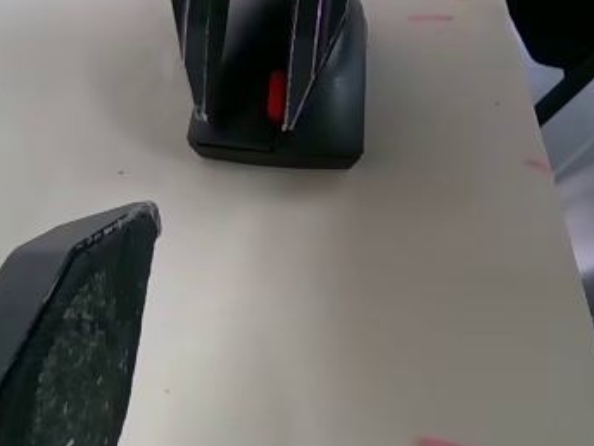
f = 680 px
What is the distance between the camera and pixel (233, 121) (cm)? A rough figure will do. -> 23cm
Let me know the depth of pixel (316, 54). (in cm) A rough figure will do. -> 21cm
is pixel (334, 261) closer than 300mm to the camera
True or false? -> true
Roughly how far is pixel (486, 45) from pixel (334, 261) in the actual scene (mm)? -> 136mm
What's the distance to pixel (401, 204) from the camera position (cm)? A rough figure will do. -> 22cm
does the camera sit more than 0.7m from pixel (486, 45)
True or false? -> false
